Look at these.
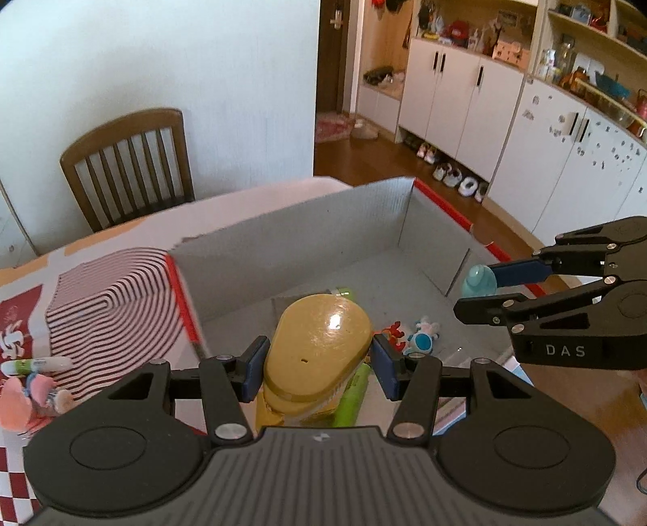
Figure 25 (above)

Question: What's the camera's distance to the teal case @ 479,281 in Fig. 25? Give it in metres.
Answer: about 0.185 metres

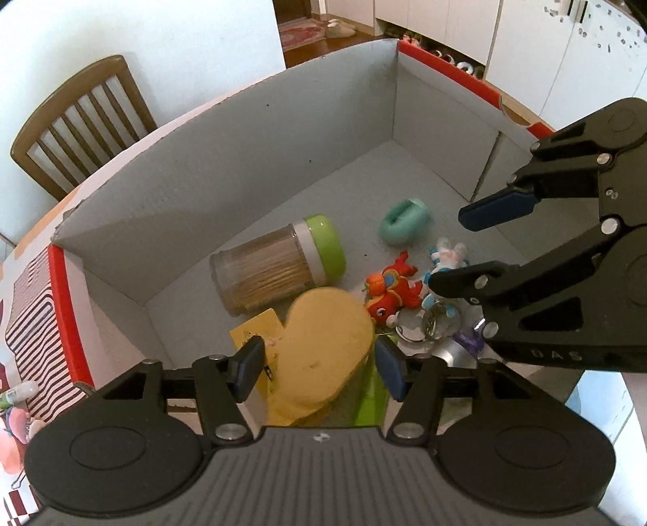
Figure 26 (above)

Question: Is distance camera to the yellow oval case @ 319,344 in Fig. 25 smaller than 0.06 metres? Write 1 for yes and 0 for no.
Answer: 0

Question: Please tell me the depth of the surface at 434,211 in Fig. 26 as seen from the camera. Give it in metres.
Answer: about 0.230 metres

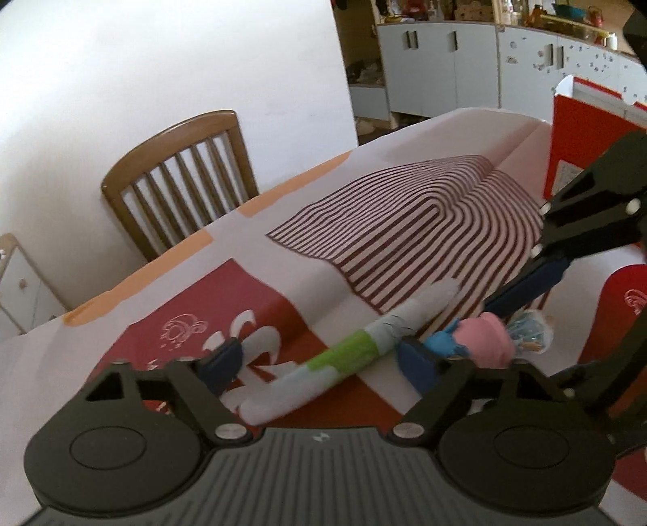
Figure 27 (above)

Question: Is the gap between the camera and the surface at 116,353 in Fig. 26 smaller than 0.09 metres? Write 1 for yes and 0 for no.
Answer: 0

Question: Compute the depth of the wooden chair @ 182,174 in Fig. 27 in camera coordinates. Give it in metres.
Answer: about 0.813 metres

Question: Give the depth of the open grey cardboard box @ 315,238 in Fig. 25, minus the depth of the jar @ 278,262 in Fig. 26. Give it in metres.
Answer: 0.139 metres

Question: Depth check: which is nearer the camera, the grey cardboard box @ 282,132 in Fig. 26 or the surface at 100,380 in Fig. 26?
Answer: the surface at 100,380 in Fig. 26

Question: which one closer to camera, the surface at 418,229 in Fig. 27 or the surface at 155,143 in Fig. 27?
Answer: the surface at 418,229 in Fig. 27

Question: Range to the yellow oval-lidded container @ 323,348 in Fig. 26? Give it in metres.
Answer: about 0.138 metres

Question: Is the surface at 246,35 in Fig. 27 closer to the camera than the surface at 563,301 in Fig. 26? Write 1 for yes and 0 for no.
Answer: 0

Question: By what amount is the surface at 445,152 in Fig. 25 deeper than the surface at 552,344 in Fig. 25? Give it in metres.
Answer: about 1.867 metres

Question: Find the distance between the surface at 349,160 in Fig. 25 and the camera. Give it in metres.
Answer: about 2.164 metres

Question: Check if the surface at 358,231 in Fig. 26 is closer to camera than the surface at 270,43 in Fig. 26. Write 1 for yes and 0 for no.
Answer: 1

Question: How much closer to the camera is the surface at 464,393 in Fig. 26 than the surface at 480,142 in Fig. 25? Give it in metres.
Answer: 1.558 metres

